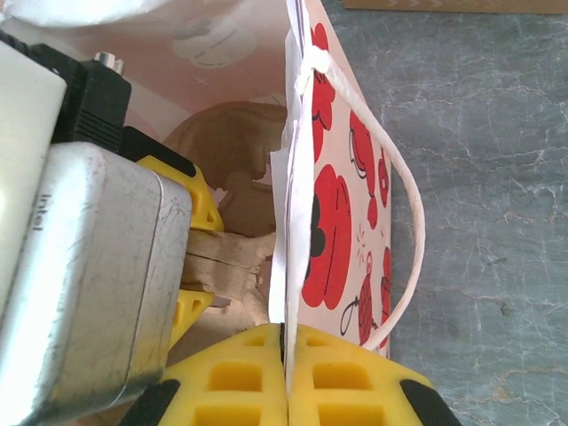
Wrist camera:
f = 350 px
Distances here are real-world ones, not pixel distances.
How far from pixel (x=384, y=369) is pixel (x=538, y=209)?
Roughly 280 mm

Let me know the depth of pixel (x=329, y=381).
Roughly 72 mm

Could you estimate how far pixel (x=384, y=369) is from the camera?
Roughly 67 mm

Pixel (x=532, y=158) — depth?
Roughly 285 mm

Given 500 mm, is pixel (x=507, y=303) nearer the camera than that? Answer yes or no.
Yes

